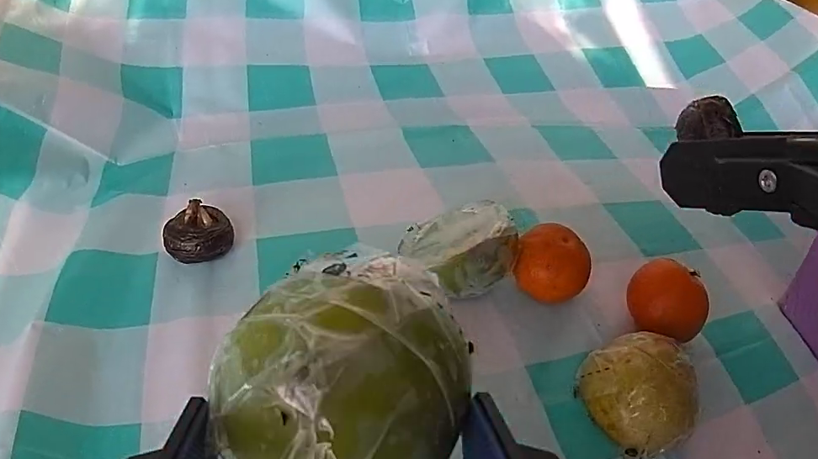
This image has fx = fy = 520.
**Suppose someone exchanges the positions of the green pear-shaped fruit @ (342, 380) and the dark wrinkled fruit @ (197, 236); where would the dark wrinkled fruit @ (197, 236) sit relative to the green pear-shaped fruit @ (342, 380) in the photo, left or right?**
right

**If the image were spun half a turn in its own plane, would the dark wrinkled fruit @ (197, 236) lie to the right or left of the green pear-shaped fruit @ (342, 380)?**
right

